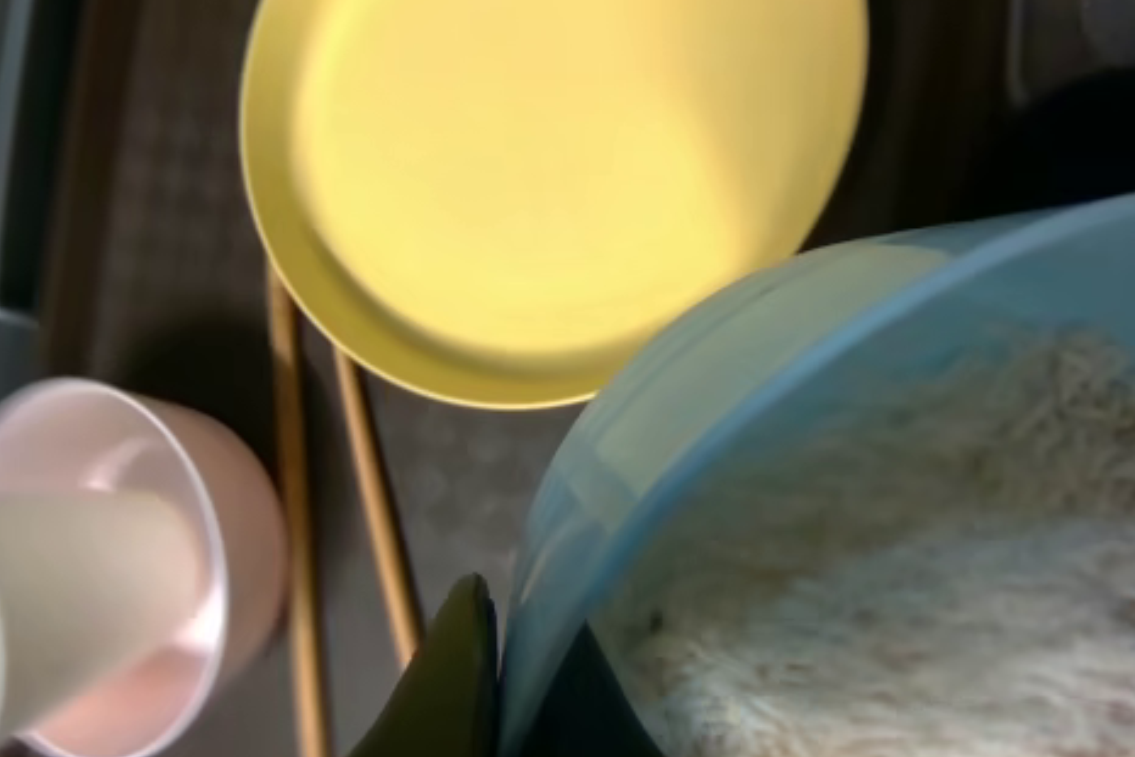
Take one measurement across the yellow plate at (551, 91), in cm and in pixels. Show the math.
Actual size ~ 17.9 cm
Edges: (244, 163), (841, 163)
Size in pixels = 841 - 244 = 597 px
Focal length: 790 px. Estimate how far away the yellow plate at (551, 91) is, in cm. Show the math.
Distance = focal length * actual size / size in pixels = 790 * 17.9 / 597 = 23.7 cm
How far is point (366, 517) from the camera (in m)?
0.260
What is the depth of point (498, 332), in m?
0.243
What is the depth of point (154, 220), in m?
0.296
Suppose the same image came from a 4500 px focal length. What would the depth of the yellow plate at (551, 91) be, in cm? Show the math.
Distance = focal length * actual size / size in pixels = 4500 * 17.9 / 597 = 134.9 cm
